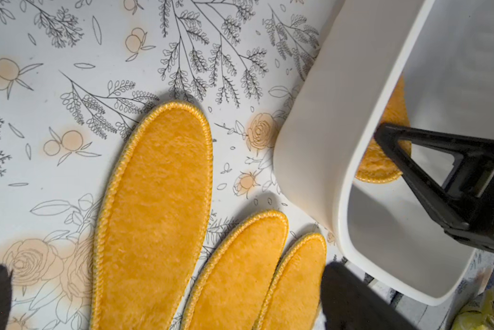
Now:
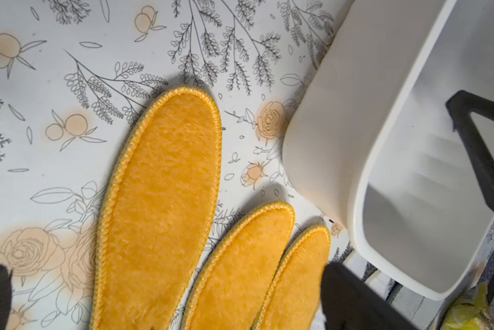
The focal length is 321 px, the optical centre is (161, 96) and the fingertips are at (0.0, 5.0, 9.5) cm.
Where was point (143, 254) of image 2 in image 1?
[139, 263]
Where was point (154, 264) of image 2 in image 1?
[150, 273]
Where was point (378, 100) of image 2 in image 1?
[358, 111]
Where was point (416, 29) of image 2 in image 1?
[391, 42]
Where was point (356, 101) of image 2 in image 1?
[339, 112]
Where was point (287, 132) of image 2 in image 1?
[276, 142]
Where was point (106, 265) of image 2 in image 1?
[103, 274]
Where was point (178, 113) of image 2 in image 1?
[169, 127]
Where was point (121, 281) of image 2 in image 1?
[118, 290]
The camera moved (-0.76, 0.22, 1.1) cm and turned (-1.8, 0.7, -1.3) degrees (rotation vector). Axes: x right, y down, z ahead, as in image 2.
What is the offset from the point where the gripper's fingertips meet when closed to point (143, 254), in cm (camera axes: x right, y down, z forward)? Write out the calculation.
In image 1: (139, 263)
Lens distortion: small
Without the rotation = (139, 263) rotated by (1.8, -0.7, 1.3) degrees = (132, 250)
Parallax in x = 132 - 143 = -11 px
Pixels from centre = 132 - 161 = -29 px
Depth = (focal length * move right - pixels from centre * move ahead) / parallax = (321 * (-0.76) - (-29) * 1.1) / (-11) = (-243.96 - (-31.9)) / (-11) = -212.06 / (-11) = 19.3 cm
Right of the camera: about -1.1 cm
Down from the camera: about 8.9 cm
From the fingertips = (right, down, depth) - fingertips = (-1.1, 8.9, 19.3) - (0.0, 5.0, 9.5) = (-1.1, 3.9, 9.8) cm
Between the fingers? no
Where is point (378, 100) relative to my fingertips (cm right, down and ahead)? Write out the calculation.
In image 1: (358, 111)
Lens distortion: small
Without the rotation = (358, 111) rotated by (1.8, -0.7, 1.3) degrees = (352, 105)
Parallax in x = 352 - 378 = -26 px
Pixels from centre = 352 - 161 = 191 px
Depth = (focal length * move right - pixels from centre * move ahead) / parallax = (321 * (-0.76) - 191 * 1.1) / (-26) = (-243.96 - 210.1) / (-26) = -454.06 / (-26) = 17.5 cm
Right of the camera = (x - centre x) * depth / focal length = (378 - 161) * 17.5 / 321 = 11.8 cm
Down from the camera = (y - centre y) * depth / focal length = (100 - 96) * 17.5 / 321 = 0.2 cm
From the fingertips = (right, down, depth) - fingertips = (11.8, 0.2, 17.5) - (0.0, 5.0, 9.5) = (11.8, -4.8, 8.0) cm
Between the fingers? no
